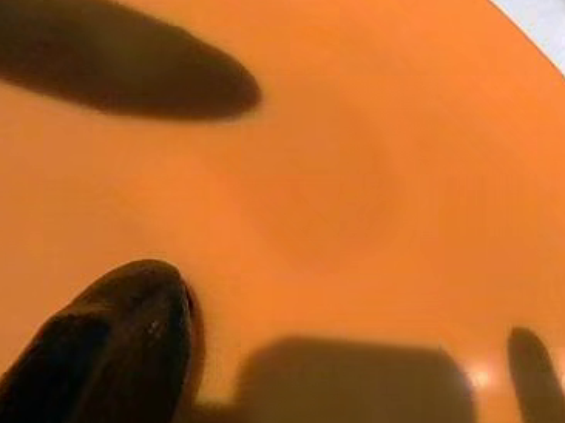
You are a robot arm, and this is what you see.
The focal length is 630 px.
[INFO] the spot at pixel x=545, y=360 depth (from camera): 126mm
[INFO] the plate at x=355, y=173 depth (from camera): 137mm
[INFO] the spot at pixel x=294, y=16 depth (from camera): 152mm
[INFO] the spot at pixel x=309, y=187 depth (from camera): 130mm
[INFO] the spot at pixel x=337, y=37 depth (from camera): 156mm
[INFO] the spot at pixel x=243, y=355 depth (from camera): 107mm
